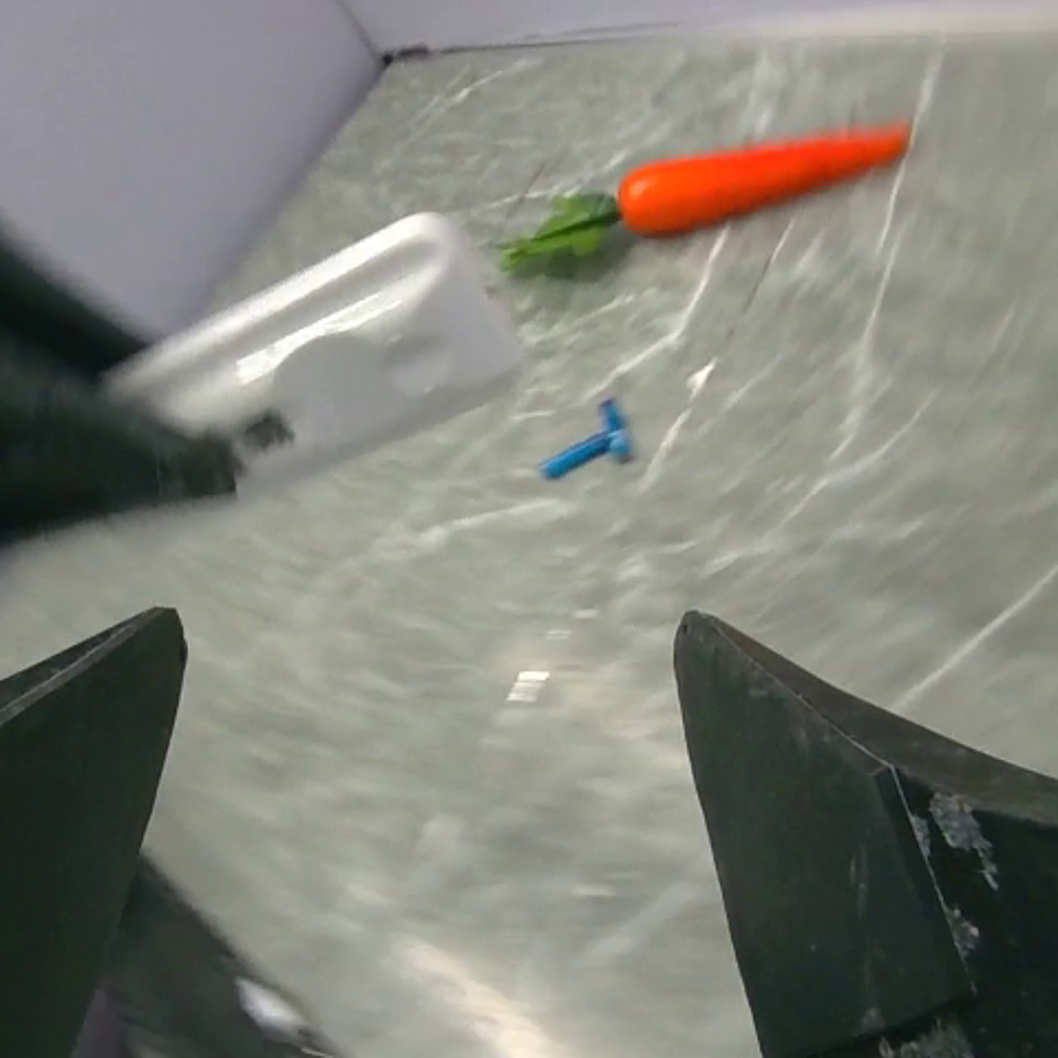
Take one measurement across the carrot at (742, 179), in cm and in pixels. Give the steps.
True span ≈ 23.7 cm
Endpoints: (541, 226), (908, 142)
Span in the image = √((908 − 541)² + (226 − 142)²) = 376 px
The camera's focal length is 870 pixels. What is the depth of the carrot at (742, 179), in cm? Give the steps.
Distance = focal length × true span / span in the image = 870 × 23.7 / 376 = 54.8 cm
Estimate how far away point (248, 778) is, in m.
0.532
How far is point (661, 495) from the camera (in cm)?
49.3
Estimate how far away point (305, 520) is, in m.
0.619
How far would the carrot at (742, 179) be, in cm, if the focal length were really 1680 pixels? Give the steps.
Distance = focal length × true span / span in the image = 1680 × 23.7 / 376 = 105.9 cm
